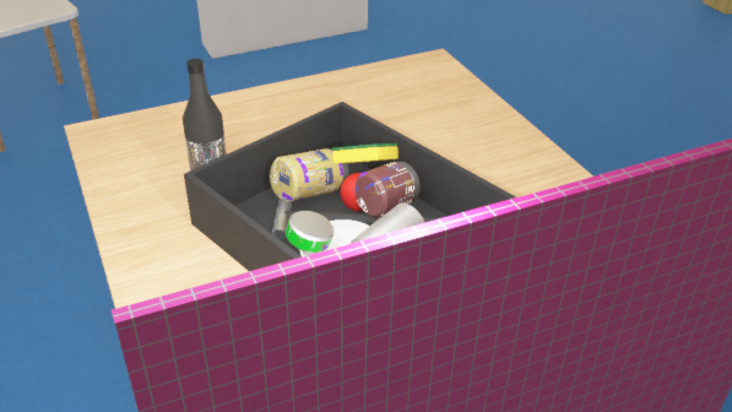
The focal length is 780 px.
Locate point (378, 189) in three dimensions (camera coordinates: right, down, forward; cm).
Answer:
(2.1, -3.0, 142.4)

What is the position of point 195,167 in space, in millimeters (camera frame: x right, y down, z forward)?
(-333, -75, 1512)

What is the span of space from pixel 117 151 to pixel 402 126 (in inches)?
25.53

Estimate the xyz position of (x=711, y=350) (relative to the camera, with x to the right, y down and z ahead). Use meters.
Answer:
(0.584, 0.244, 1.337)

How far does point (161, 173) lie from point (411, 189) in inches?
21.98

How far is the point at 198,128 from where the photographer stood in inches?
57.19

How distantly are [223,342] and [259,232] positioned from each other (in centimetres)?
48.8

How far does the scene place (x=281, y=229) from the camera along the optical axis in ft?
4.808

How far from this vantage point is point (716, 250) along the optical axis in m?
1.157

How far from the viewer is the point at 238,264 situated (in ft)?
4.685

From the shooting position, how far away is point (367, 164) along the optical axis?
1677 millimetres

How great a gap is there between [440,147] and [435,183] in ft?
0.768

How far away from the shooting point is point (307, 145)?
5.364 ft

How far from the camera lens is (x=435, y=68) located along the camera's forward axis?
205.2 cm

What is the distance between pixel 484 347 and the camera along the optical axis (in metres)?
1.052

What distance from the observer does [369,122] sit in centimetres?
160.8

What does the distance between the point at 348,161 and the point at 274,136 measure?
16.5cm
